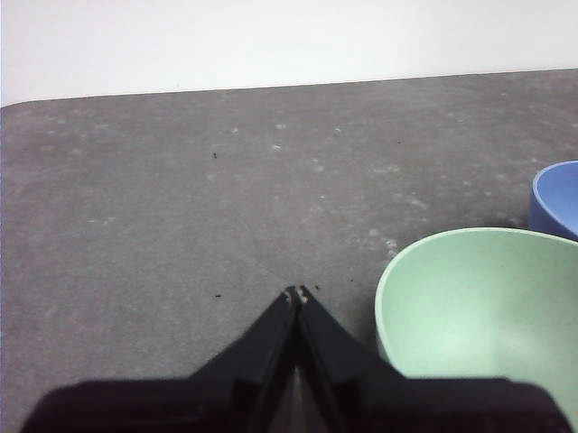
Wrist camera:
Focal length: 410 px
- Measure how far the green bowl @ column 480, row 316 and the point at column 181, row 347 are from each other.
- Around 19.0 centimetres.
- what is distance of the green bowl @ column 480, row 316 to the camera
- Around 25.3 centimetres.
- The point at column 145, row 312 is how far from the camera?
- Around 29.5 centimetres.
